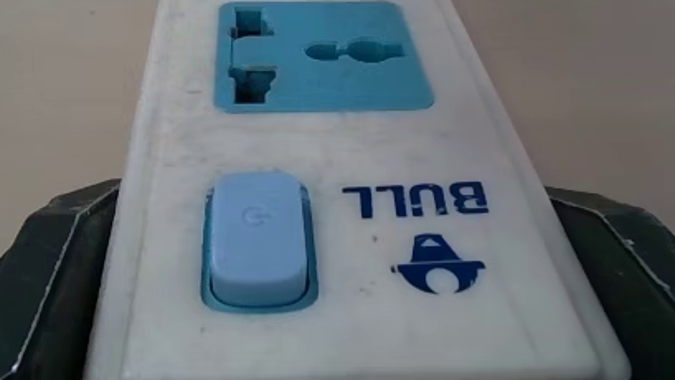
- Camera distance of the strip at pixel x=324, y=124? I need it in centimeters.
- 9 cm
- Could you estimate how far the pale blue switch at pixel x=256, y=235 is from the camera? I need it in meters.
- 0.07 m
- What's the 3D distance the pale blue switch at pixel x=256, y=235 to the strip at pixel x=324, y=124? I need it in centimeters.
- 2 cm
